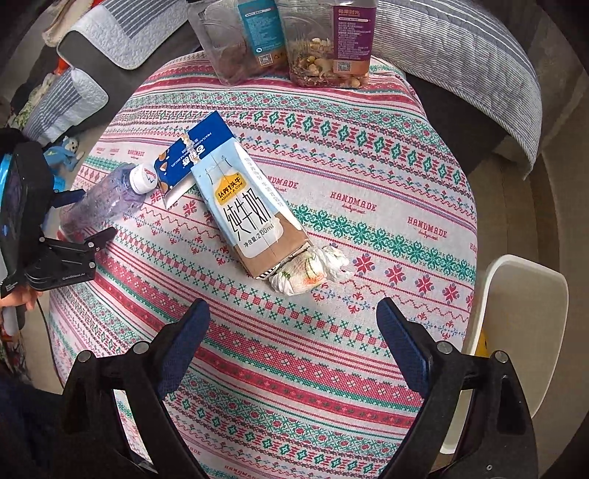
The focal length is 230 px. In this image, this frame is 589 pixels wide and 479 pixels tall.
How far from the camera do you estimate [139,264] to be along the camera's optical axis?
20.6 cm

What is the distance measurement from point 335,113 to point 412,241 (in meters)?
0.143

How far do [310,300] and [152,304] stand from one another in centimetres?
16.1

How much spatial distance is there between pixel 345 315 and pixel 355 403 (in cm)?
8.2

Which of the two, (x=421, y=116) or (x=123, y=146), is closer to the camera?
(x=421, y=116)

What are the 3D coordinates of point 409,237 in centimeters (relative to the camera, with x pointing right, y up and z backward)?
(9.8, 0.2, -17.5)

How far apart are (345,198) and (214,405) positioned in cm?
22.9

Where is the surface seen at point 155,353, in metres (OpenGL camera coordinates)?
(-0.053, -0.043, -0.067)

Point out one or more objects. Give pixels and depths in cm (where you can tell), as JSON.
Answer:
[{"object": "bottle", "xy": [99, 201]}, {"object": "white bin", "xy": [515, 332]}, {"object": "light blue milk carton", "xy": [247, 214], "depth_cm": 16.4}, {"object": "crumpled tissue", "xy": [309, 269], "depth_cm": 15.0}]

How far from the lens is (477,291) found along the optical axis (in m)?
0.158

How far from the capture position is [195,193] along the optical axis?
0.698 ft

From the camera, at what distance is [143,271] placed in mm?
204

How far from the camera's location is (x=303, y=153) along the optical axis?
0.207 m

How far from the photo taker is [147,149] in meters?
0.235

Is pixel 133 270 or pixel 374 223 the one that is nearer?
pixel 374 223

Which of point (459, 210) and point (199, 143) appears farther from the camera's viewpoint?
point (199, 143)

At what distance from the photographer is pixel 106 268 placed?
0.688 feet

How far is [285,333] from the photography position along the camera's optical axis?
0.173 meters
